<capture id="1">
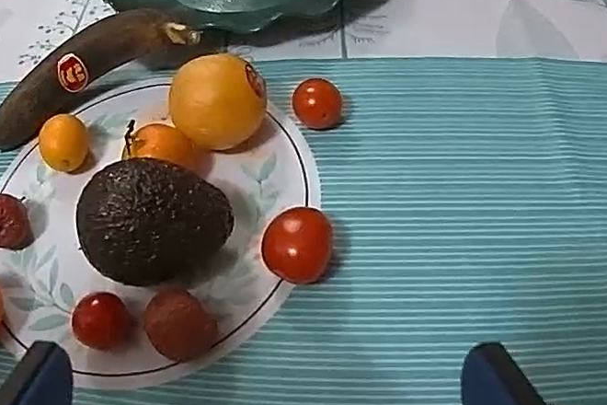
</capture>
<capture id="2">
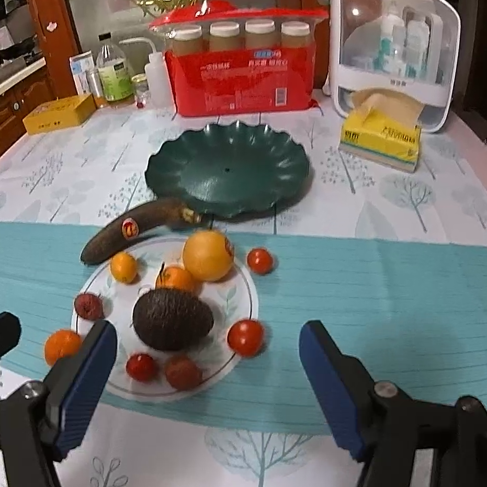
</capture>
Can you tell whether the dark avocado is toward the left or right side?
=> left
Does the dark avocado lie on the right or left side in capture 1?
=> left
